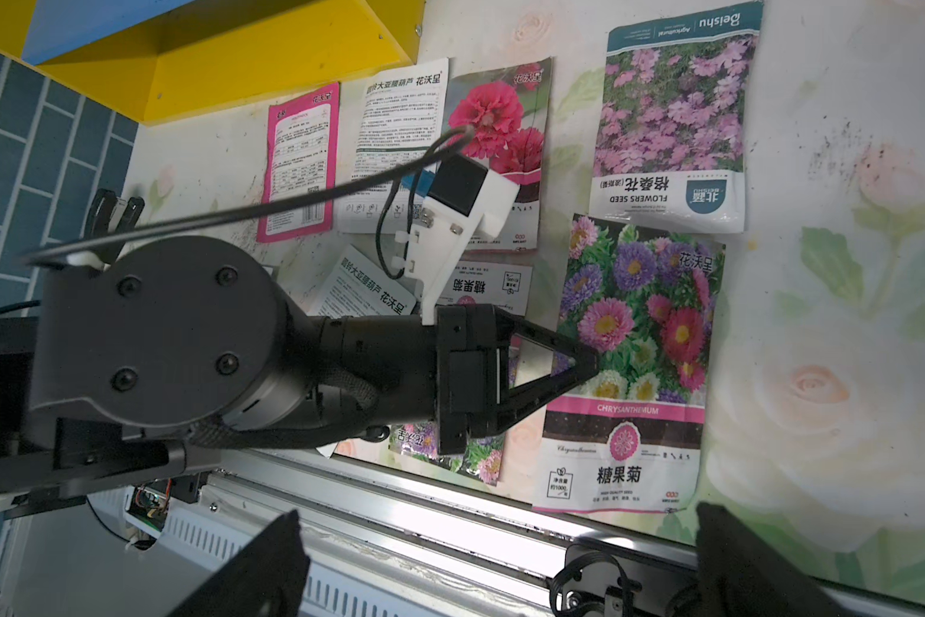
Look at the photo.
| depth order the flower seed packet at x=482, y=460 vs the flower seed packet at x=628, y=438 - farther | the flower seed packet at x=482, y=460 |
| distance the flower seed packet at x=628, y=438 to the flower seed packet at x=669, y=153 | 20.1 cm |
